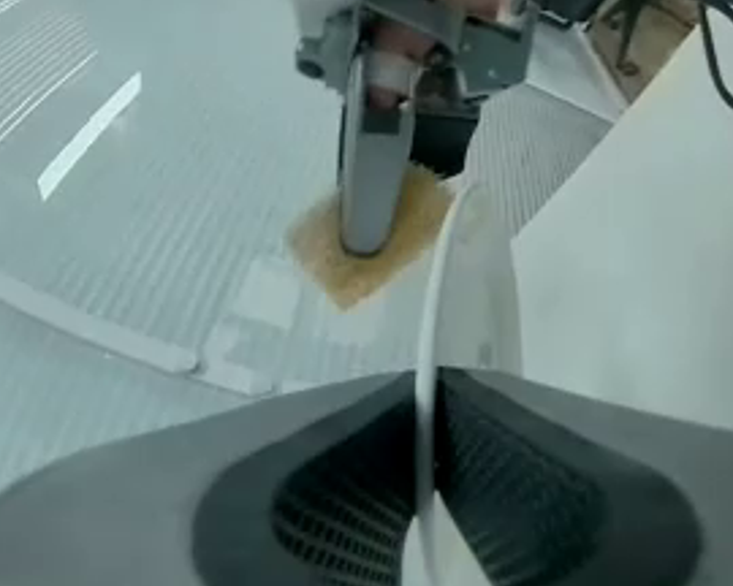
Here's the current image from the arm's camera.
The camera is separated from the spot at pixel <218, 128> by 27.9 inches.
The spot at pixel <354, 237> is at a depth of 8.4 inches.
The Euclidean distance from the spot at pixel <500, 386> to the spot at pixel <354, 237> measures 5.1 inches.
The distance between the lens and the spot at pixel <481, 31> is 7.4 inches.
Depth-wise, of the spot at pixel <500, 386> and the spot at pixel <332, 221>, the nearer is the spot at pixel <500, 386>.
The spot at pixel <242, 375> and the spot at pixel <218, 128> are 17.9 inches apart.
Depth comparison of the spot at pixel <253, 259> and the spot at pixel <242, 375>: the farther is the spot at pixel <253, 259>.
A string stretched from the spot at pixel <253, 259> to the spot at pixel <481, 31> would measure 19.7 inches.
